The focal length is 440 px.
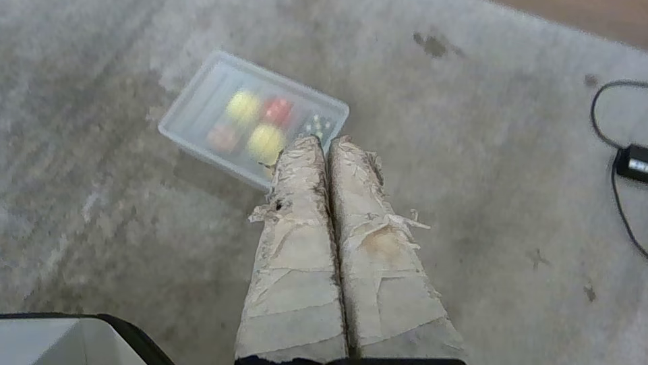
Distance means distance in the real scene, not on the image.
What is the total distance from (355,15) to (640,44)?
20.76 inches

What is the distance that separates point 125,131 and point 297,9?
41.2 cm

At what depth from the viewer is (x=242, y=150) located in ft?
2.245

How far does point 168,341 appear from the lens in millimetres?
624

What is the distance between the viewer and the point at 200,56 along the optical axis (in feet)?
2.678

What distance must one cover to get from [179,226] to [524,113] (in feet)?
2.020

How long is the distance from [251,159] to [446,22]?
473mm

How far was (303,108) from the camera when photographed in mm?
708

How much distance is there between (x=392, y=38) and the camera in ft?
2.734

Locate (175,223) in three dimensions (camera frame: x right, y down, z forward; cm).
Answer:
(-24.5, 6.7, 69.2)

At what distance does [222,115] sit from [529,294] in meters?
0.546

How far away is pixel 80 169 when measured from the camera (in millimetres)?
728

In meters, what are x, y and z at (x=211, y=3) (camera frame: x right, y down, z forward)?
(-0.234, -0.369, 0.868)

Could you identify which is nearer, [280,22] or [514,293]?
[514,293]

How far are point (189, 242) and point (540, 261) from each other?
0.542 m

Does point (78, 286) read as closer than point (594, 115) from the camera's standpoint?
Yes

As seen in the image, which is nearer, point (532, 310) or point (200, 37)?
point (532, 310)

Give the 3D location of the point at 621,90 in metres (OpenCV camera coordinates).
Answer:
(0.515, -0.160, 0.791)

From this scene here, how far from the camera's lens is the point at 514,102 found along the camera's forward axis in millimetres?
780

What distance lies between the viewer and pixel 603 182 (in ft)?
2.388

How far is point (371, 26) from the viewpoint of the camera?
0.845 metres
